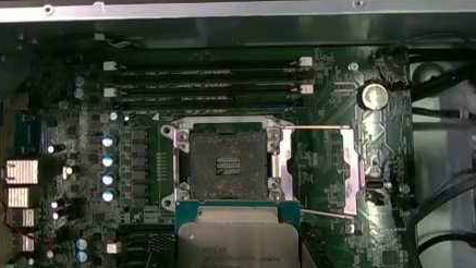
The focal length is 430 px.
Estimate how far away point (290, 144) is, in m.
0.329
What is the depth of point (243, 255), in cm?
15.4
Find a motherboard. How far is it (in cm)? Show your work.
Pixel: (129, 131)
Endpoints: (6, 170), (413, 171)
Span in pixels = sqrt((413 - 6)^2 + (171 - 170)^2) = 407 px
True span ≈ 30.1 cm
Distance from the camera = focal length * true span / span in pixels = 430 * 30.1 / 407 = 31.8 cm
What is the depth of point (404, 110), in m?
0.333
